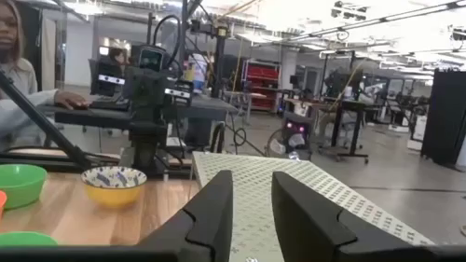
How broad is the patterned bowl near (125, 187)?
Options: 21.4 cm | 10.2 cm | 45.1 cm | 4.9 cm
10.2 cm
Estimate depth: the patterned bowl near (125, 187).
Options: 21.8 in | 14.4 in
21.8 in
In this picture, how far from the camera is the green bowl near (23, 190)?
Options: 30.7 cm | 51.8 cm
51.8 cm
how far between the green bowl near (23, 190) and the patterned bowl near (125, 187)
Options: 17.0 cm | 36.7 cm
17.0 cm
